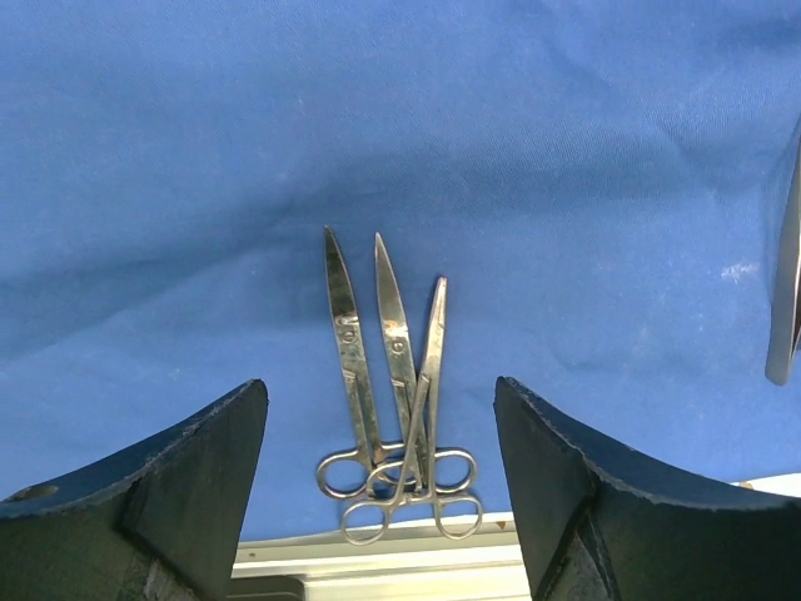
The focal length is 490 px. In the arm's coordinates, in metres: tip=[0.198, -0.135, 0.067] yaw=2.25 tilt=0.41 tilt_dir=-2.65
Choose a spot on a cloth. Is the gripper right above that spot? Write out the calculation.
Cloth: at (580, 159)
Going straight down, the gripper lands at: (376, 313)
Gap right in the picture ≈ 0.070 m
Gap up in the picture ≈ 0.060 m
Picture right, in the arm's axes = (cos(yaw), sin(yaw)) = (cos(2.25), sin(2.25)) = (-0.628, 0.778)
Picture up, in the arm's axes = (-sin(yaw), cos(yaw)) = (-0.778, -0.628)
Move = gap right × picture right + gap up × picture up = 0.070 × (-0.628, 0.778) + 0.060 × (-0.778, -0.628) = (-0.091, 0.017) m
Goal = tip + move = (0.198, -0.135) + (-0.091, 0.017) = (0.107, -0.118) m
Length of the move = √((-0.091)² + 0.017²) = 0.093 m
Lined up (within 0.02 m)? 0.093 ≥ 0.02, so no
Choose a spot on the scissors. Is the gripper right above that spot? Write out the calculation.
Scissors: at (427, 388)
Going straight down, the gripper lands at: (376, 313)
Gap right in the picture ≈ 0.022 m
Gap up in the picture ≈ -0.035 m
Picture right, in the arm's axes = (cos(yaw), sin(yaw)) = (cos(2.25), sin(2.25)) = (-0.628, 0.778)
Picture up, in the arm's axes = (-sin(yaw), cos(yaw)) = (-0.778, -0.628)
Move = gap right × picture right + gap up × picture up = 0.022 × (-0.628, 0.778) + (-0.035) × (-0.778, -0.628) = (0.013, 0.039) m
Goal = tip + move = (0.198, -0.135) + (0.013, 0.039) = (0.211, -0.096) m
Length of the move = √(0.013² + 0.039²) = 0.041 m
Lined up (within 0.02 m)? 0.041 ≥ 0.02, so no
